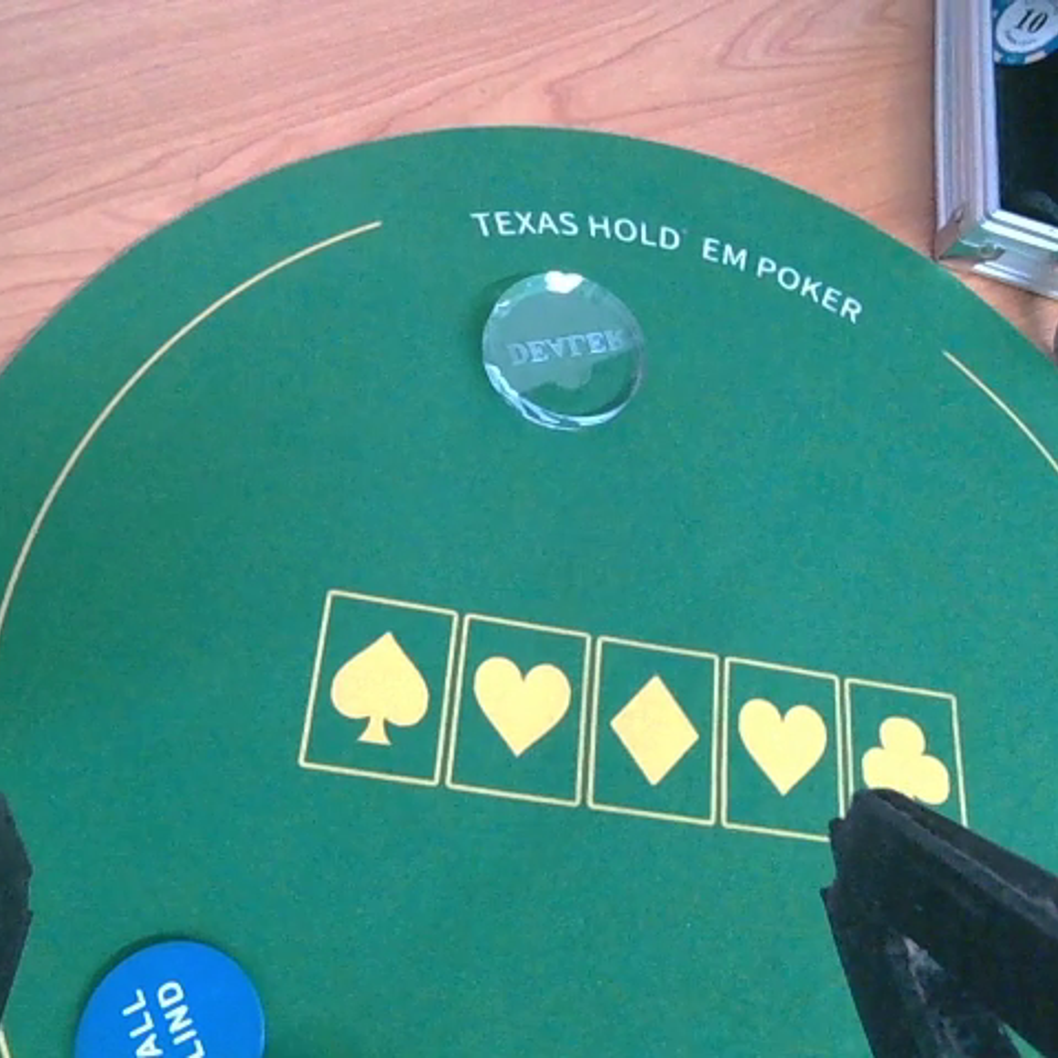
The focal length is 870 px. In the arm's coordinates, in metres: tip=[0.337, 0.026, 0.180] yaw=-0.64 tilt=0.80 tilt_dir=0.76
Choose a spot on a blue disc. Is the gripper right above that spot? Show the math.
Blue disc: pixel (177, 1001)
Where the gripper would land: (325, 851)
Gap right in the picture ≈ -0.039 m
Gap up in the picture ≈ -0.039 m
Picture right, in the arm's axes = (cos(yaw), sin(yaw)) = (cos(-0.64), sin(-0.64)) = (0.802, -0.597)
Picture up, in the arm's axes = (-sin(yaw), cos(yaw)) = (0.597, 0.802)
Move = gap right * picture right + gap up * picture up = -0.039 * (0.802, -0.597) + (-0.039) * (0.597, 0.802) = (-0.055, -0.008) m
New position = tip + move = (0.337, 0.026) + (-0.055, -0.008) = (0.282, 0.018) m
Distance to move = sqrt((-0.055)^2 + (-0.008)^2) = 0.056 m
Lined up (within 0.02 m)? 0.056 >= 0.02, so no
